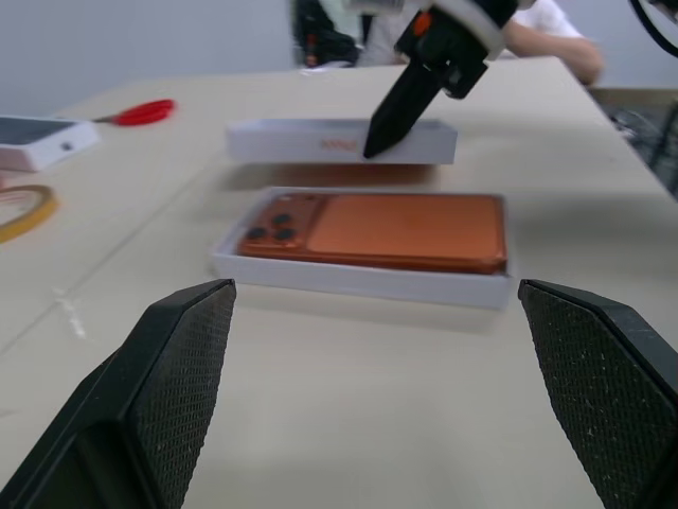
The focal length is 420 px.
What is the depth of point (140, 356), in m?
0.06
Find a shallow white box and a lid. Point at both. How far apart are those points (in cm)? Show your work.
Shallow white box: at (360, 281), depth ≈ 22.9 cm
Lid: at (339, 140), depth ≈ 32.1 cm
Difference in the image plane ≈ 10.3 cm
Depth difference = 32.1 − 22.9 = 9.2 cm
Distance = √(difference in the image plane² + depth difference²) = √(10.3² + 9.2²) = 13.8 cm
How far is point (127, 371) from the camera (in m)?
0.06
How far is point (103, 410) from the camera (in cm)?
5.6
